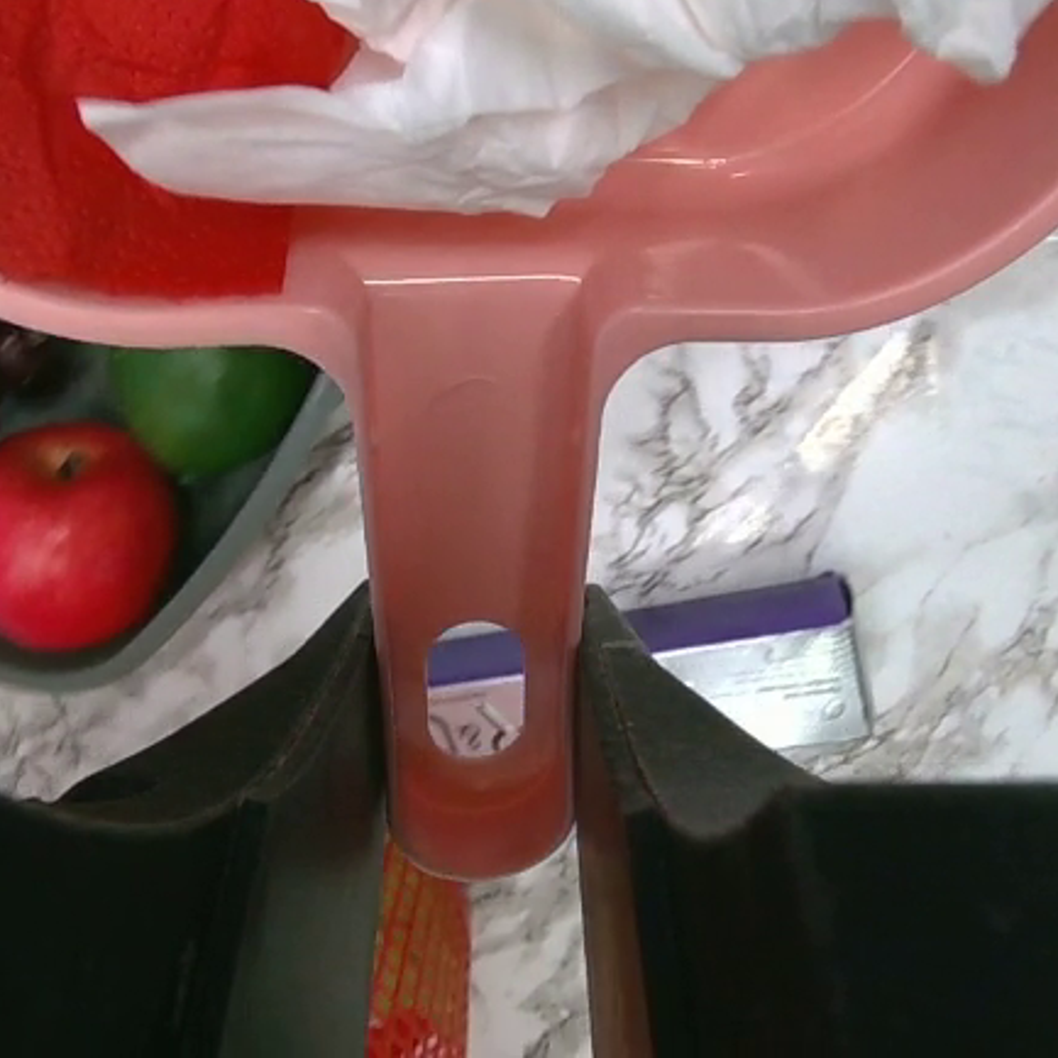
Query: Which direction, right or left from the camera's perspective, does the dustpan handle travel if someone pushes it directly toward the glossy pink plastic dustpan? Format: JSON
Result: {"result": "right"}
Query: To grab the glossy pink plastic dustpan from the side while staying clear of the dustpan handle, approach from its left or right side, camera's view? Format: JSON
Result: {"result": "right"}
